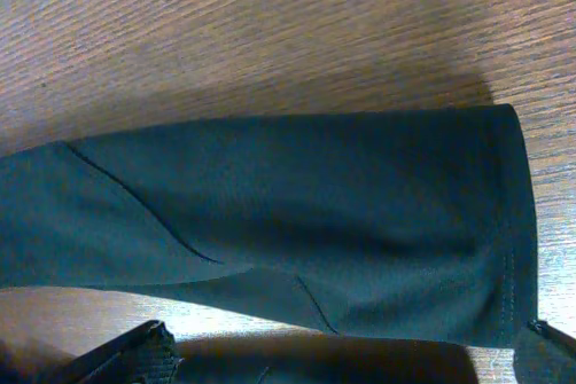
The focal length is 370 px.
How far does the dark garment near (340, 224) sit from the gripper fingertips?
around 57 mm

